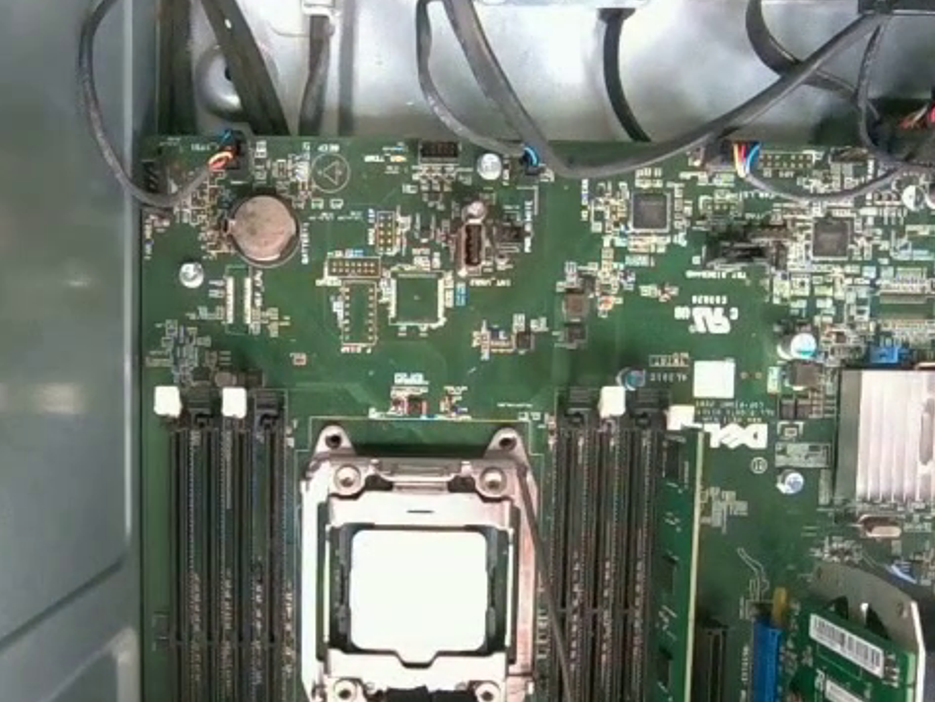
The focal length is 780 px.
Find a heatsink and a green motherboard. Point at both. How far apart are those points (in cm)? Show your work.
Heatsink: pixel (914, 428), depth ≈ 24.4 cm
Green motherboard: pixel (703, 353), depth ≈ 25.5 cm
Difference in the image plane ≈ 6.8 cm
Depth difference = 25.5 - 24.4 = 1.1 cm
Total distance = √(difference in the image plane² + depth difference²) = √(6.8² + 1.1²) = 6.9 cm
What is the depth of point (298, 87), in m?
0.266
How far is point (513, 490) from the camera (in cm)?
25.5
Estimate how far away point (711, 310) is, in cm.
25.4
